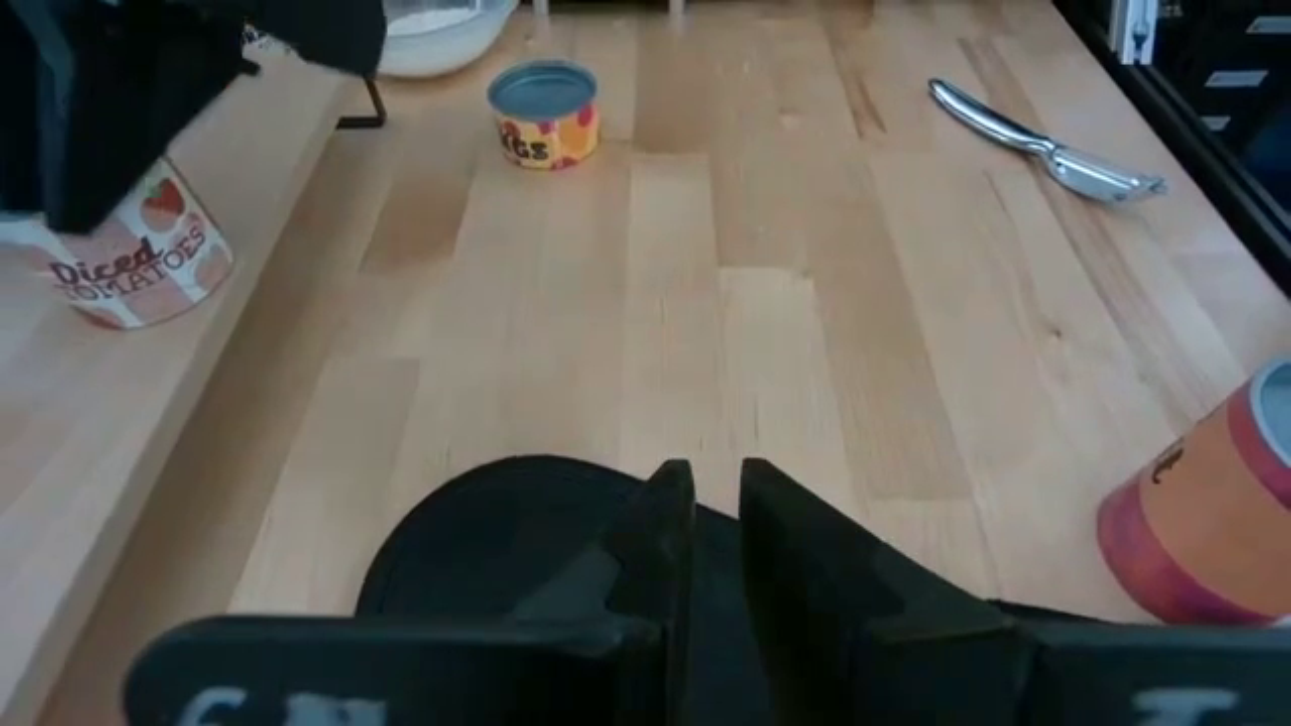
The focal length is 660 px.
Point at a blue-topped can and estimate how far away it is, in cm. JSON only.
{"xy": [545, 115], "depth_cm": 36.7}
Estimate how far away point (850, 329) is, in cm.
31.2
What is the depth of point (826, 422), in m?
0.28
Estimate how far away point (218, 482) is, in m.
0.27
